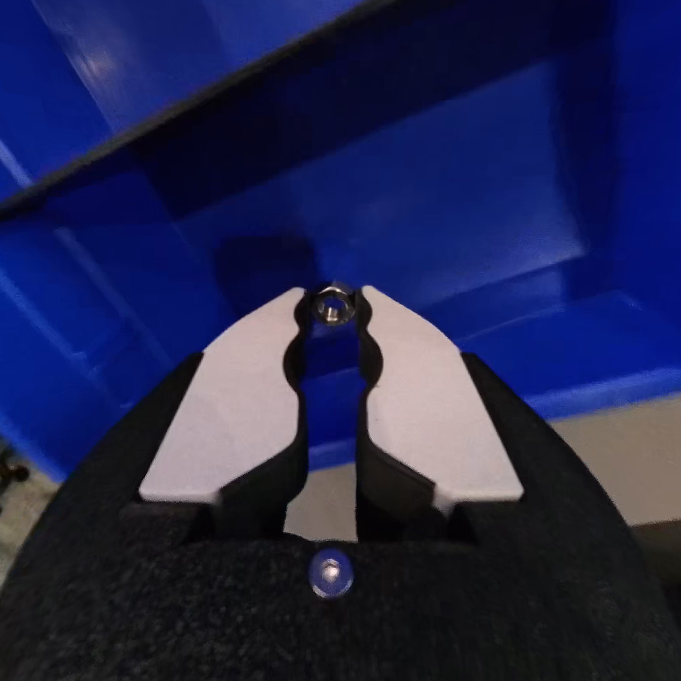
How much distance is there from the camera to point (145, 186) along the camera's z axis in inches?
5.89

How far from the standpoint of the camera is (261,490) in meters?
0.069

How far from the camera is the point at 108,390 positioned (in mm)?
121

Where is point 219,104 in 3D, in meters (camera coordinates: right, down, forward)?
(-0.047, -0.092, 0.135)

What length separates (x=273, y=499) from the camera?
73 mm

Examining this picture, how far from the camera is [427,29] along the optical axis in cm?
12.0

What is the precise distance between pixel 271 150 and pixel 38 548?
0.141 meters

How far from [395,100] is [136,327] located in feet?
0.424

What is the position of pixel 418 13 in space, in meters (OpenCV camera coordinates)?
(0.026, -0.112, 0.117)

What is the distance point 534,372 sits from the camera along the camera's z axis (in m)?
0.159

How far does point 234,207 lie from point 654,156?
159 millimetres

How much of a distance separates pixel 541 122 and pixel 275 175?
105 millimetres

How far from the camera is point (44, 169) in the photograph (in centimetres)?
11.2

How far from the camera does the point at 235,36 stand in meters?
0.123

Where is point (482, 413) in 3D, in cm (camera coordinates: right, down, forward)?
(3.0, 1.5, 7.9)

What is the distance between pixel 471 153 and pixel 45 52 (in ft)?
0.519

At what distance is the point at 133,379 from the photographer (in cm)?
13.1
